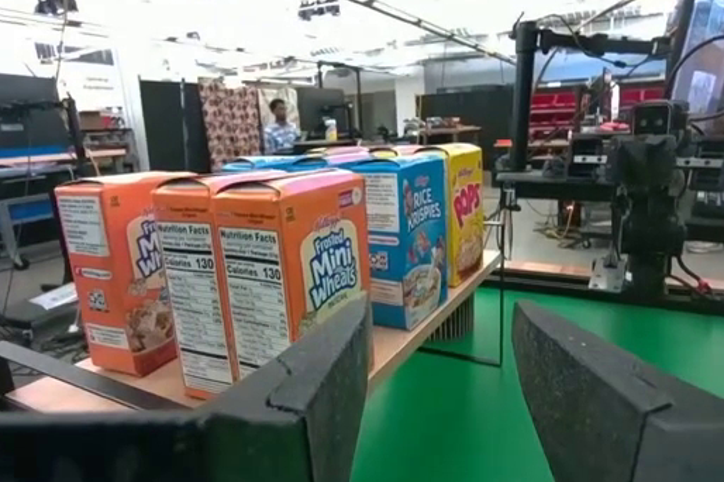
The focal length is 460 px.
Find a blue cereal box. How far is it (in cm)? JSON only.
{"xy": [404, 178], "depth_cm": 31.5}
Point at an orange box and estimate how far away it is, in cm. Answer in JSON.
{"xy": [182, 195], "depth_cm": 22.4}
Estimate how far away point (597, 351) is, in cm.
7.7
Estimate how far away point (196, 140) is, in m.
5.527
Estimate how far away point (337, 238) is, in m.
0.239
